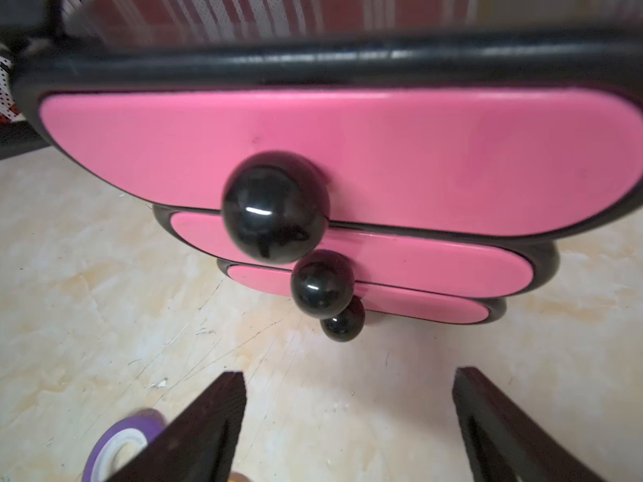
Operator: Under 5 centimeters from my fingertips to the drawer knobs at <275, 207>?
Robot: no
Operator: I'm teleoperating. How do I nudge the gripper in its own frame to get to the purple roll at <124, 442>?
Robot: left by 16.3 centimeters, down by 12.6 centimeters, forward by 5.0 centimeters
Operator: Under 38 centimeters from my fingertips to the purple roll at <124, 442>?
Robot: yes
